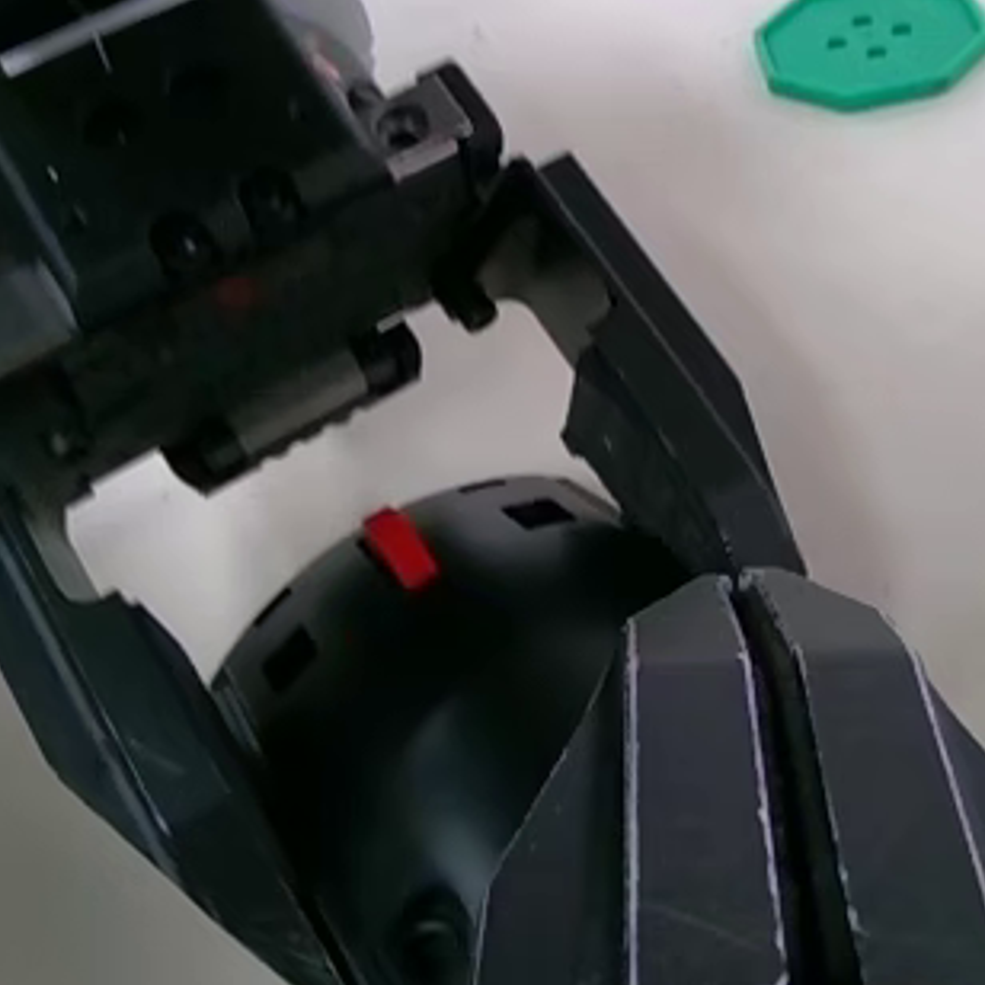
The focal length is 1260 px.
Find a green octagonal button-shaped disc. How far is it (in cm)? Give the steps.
Position in the image: (865, 43)
Opposite edges: (764, 65), (983, 18)
Size in the image = √((983 - 764)² + (65 - 18)²) = 224 px
Actual size ≈ 4.6 cm
Distance = focal length × actual size / size in the image = 1260 × 4.6 / 224 = 25.9 cm
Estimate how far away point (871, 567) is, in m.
0.17
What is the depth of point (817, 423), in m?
0.19
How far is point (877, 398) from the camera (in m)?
0.20
